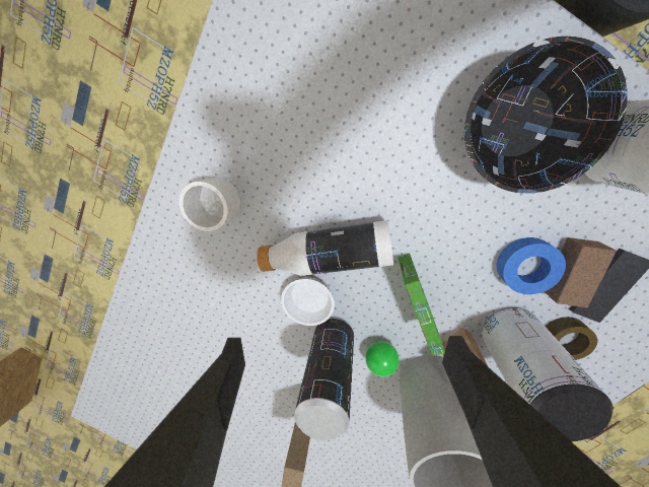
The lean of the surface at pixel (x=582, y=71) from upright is 27°.
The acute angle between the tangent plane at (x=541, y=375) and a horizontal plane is 90°.
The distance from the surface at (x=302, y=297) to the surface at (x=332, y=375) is 11.3 cm.
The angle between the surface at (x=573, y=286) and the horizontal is 0°.
